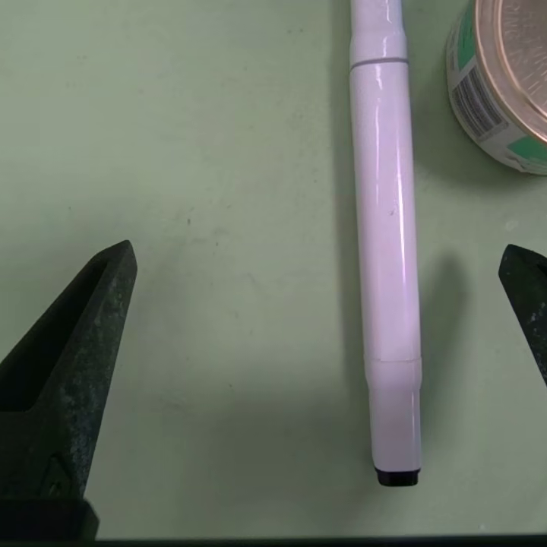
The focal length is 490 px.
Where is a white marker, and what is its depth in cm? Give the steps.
Pixel: (379, 54)
Endpoints: (358, 244), (414, 240)
Span in the image = sqrt((414 - 358)**2 + (244 - 240)**2) = 56 px
True span ~ 1.5 cm
Depth = focal length * true span / span in the image = 490 * 1.5 / 56 = 13.1 cm
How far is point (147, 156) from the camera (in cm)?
15.0
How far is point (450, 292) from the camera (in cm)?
14.5
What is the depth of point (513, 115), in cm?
10.9
